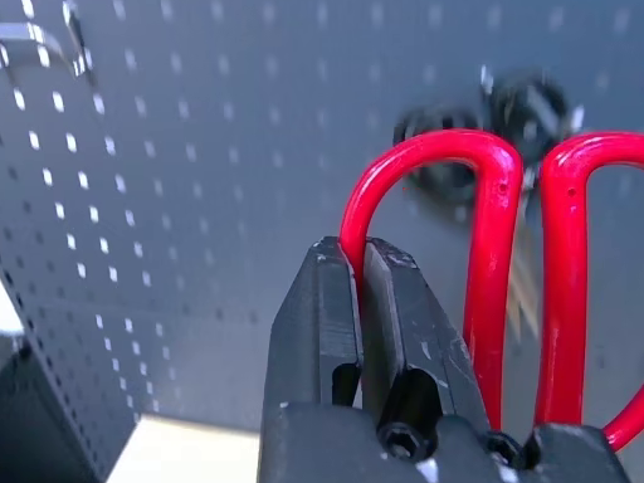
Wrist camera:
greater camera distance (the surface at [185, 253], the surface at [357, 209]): the surface at [185, 253]
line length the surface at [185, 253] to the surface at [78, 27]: 13.5cm
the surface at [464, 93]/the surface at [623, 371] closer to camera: the surface at [464, 93]
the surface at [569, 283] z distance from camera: 10.6cm
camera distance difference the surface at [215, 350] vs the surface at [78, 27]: 12.8cm
